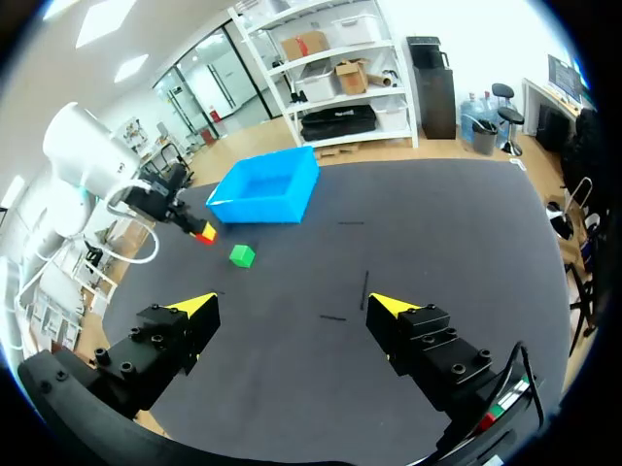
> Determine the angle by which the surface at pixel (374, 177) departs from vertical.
Approx. 90 degrees
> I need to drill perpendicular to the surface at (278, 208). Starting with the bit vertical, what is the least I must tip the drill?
Approx. 88 degrees
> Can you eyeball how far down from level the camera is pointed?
Approx. 47 degrees
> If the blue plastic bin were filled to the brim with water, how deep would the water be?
Approx. 72 millimetres
